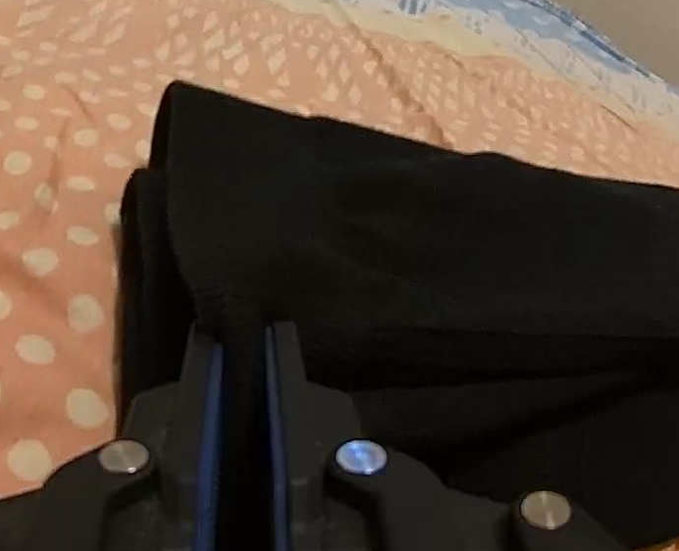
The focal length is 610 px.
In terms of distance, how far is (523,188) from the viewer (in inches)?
9.14

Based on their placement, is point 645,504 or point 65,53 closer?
point 645,504

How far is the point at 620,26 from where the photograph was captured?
75.70 inches

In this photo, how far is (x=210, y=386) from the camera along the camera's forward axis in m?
0.096

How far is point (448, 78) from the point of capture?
1.365 ft

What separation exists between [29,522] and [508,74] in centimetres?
49.4

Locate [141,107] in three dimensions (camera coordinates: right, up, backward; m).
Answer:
(-0.081, 0.069, -0.231)

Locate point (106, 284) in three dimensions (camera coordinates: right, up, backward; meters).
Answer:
(-0.062, -0.004, -0.154)

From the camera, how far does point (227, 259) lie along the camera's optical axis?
149 millimetres

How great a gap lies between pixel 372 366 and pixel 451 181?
0.307 ft

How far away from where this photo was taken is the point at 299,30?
384 millimetres

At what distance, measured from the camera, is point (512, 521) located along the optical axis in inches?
2.93

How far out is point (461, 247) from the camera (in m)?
0.195

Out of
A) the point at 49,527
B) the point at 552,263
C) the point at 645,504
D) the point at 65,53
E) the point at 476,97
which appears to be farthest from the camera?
the point at 476,97

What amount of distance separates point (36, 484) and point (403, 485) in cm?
8.0

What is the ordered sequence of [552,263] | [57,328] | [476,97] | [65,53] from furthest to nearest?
1. [476,97]
2. [65,53]
3. [552,263]
4. [57,328]

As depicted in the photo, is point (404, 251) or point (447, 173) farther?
point (447, 173)

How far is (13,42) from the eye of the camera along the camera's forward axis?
0.768 ft

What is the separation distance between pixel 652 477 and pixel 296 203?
0.483 feet

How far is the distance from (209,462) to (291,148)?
0.450 ft

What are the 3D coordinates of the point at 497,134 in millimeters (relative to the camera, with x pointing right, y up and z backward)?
(99, 83, -352)

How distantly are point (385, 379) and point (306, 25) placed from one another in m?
0.322

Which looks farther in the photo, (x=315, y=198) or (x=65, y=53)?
(x=65, y=53)
